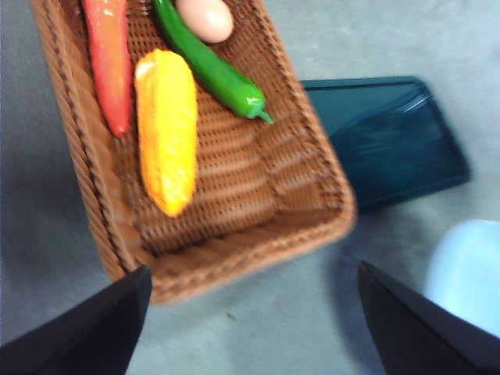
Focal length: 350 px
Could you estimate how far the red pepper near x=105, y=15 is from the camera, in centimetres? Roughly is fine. approx. 28 centimetres
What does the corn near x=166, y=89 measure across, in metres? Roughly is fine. approx. 0.04 metres
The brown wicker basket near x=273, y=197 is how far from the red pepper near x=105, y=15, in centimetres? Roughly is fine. approx. 21 centimetres
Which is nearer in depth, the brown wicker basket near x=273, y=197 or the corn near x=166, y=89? the corn
